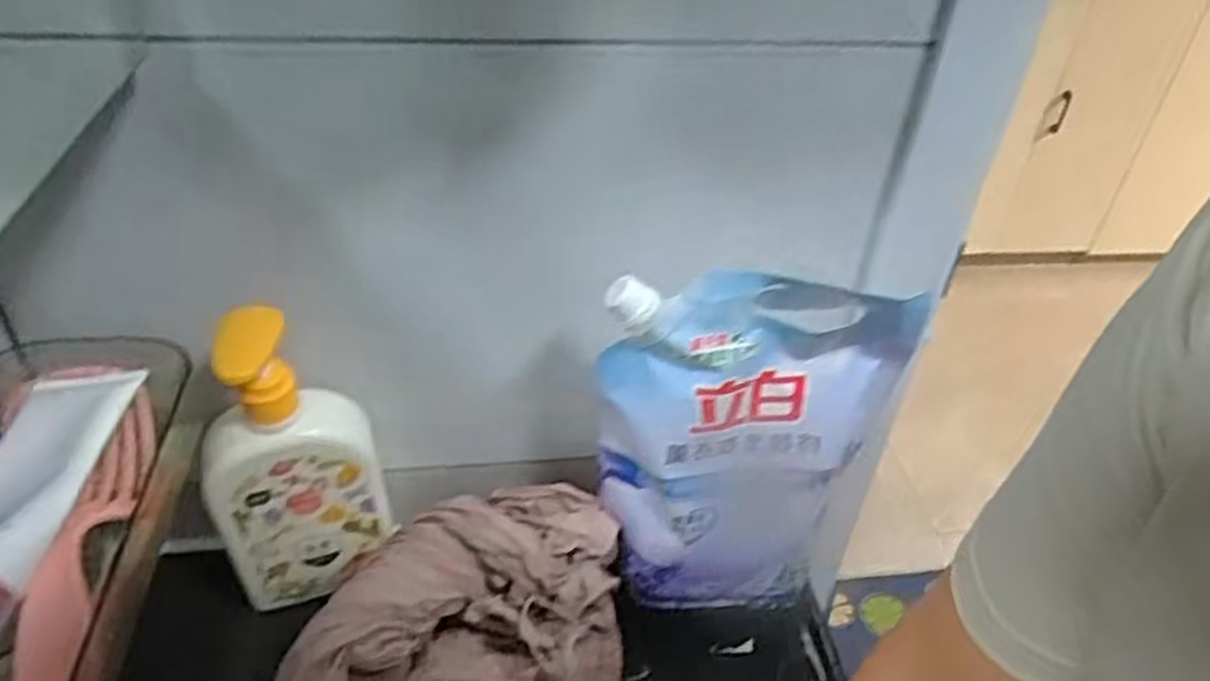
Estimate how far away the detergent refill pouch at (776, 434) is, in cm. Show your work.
Opposite edges: (751, 270), (751, 605)
Real size ≈ 21.4 cm
Size in pixels = 605 - 270 = 335 px
Focal length ≈ 840 px
Distance = focal length × real size / size in pixels = 840 × 21.4 / 335 = 53.7 cm
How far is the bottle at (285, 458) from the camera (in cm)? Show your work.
Opposite edges: (247, 305), (320, 597)
Real size ≈ 18.7 cm
Size in pixels = √((320 - 247)² + (597 - 305)²) = 301 px
Distance = focal length × real size / size in pixels = 840 × 18.7 / 301 = 52.2 cm
